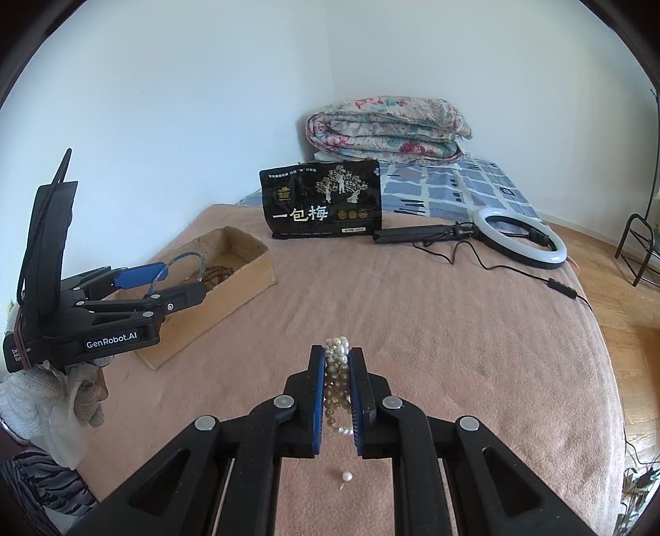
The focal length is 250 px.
Question: Depth reading at the spot at (264, 183)? In inches, please. Format: JSON
Answer: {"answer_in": 18.4}

Question: Find the distance between the spot at (386, 242) and the camera. In inches, please. Format: JSON
Answer: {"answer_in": 18.7}

Question: I want to know how far the spot at (190, 213) is from the camera. In inches, please. Format: JSON
Answer: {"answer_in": 25.2}

